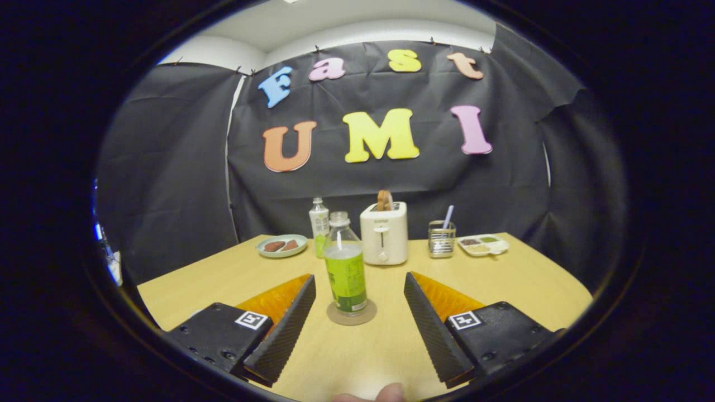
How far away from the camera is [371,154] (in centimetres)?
70.5

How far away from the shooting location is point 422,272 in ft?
1.267

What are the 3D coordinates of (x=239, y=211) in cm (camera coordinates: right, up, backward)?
(-69.9, -4.3, -85.2)

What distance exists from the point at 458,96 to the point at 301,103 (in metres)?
0.771

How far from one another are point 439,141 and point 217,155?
3.877 ft

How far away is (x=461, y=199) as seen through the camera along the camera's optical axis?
0.653 m

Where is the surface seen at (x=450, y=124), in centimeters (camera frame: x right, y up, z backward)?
(37.1, 38.8, -62.2)

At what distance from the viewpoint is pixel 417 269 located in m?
0.404

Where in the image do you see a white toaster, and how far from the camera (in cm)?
(384, 233), 43.4 cm

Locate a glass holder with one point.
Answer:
[442, 239]

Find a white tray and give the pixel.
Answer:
(484,244)

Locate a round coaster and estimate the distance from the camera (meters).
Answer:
(351, 314), 0.245 meters

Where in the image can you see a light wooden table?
(503,290)

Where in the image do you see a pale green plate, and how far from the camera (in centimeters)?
[282, 245], 57.0 centimeters

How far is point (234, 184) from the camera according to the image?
83.8 centimetres

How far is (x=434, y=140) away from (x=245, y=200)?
0.992 m

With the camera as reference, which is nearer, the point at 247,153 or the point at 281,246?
the point at 281,246

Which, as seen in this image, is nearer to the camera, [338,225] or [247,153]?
[338,225]

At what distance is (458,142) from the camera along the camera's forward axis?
62.4 centimetres

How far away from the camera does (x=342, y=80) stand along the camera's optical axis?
687mm

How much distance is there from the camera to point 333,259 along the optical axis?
0.235m

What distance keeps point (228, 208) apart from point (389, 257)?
956 mm

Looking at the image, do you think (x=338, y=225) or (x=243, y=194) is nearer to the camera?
(x=338, y=225)
